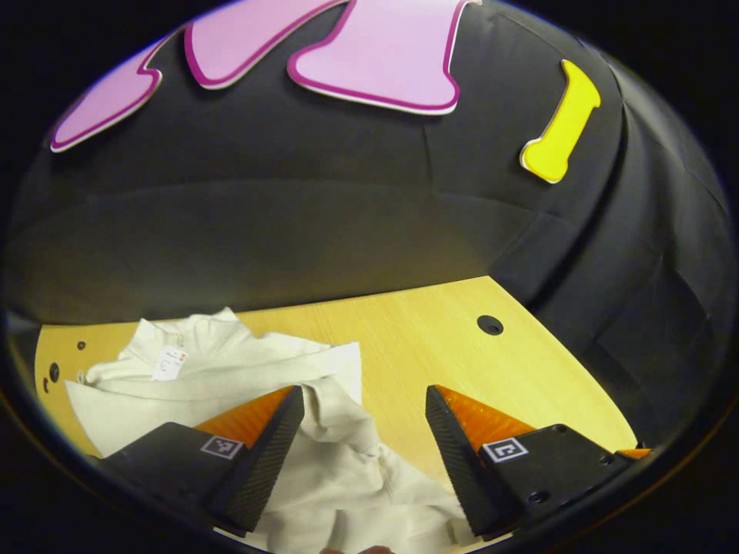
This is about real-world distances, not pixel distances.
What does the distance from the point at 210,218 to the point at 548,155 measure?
0.416 metres

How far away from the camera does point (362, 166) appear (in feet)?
0.634

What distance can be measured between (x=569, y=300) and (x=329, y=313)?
2.082 ft

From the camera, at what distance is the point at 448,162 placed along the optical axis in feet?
0.709

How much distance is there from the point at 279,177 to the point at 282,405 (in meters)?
0.182

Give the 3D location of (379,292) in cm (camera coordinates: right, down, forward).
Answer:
(1.7, 2.8, 41.1)

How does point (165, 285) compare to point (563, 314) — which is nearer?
point (165, 285)

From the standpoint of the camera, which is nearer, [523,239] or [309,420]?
[309,420]

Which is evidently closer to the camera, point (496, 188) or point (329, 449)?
point (329, 449)

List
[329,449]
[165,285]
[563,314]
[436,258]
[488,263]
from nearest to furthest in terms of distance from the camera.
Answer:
[329,449] < [165,285] < [436,258] < [488,263] < [563,314]

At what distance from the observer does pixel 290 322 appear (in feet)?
1.116

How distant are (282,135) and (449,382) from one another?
35.1cm

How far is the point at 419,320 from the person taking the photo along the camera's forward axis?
38.1 cm

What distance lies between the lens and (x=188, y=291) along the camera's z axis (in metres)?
0.239

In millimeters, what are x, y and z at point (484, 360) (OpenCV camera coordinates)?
(171, 139, 316)

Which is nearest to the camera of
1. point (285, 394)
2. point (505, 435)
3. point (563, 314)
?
point (505, 435)

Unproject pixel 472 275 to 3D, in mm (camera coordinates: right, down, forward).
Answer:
(207, -6, 465)

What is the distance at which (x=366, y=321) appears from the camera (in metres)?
0.366

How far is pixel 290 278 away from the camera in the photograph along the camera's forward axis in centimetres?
29.1

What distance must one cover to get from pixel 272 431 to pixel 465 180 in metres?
0.296

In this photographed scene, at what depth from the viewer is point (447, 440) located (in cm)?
8.5

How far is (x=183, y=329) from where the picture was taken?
0.892 feet

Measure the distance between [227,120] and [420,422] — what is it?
1.207 feet
